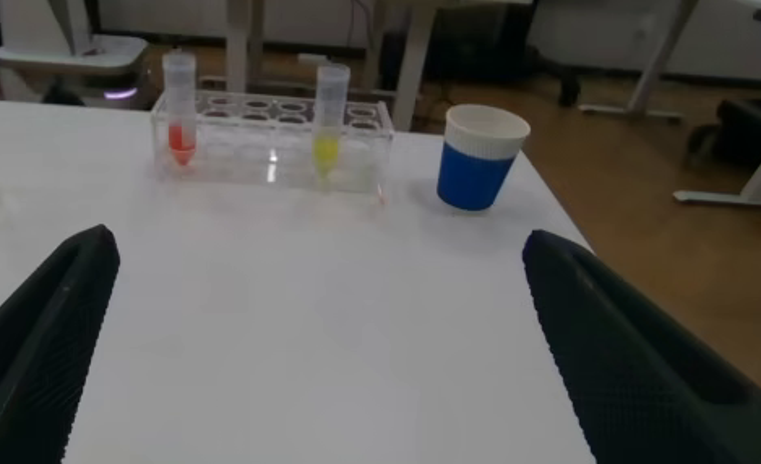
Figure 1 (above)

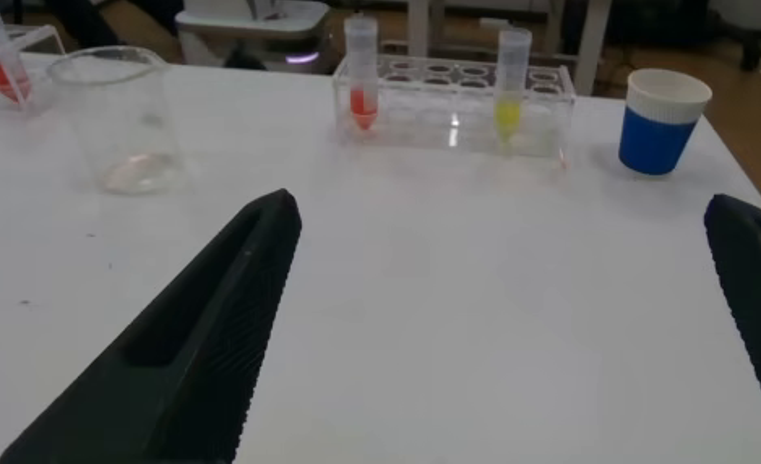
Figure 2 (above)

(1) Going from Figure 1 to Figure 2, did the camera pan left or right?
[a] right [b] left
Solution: b
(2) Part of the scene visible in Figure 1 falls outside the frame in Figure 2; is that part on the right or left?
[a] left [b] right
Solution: b
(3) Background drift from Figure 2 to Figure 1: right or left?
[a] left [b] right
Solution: a
